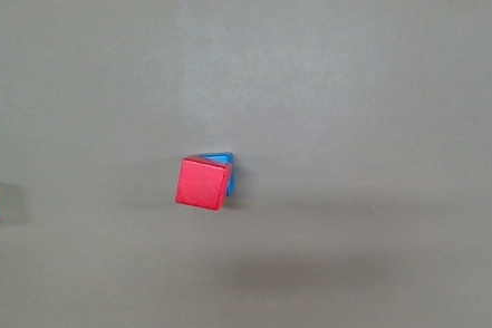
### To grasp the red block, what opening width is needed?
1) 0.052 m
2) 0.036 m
1) 0.052 m

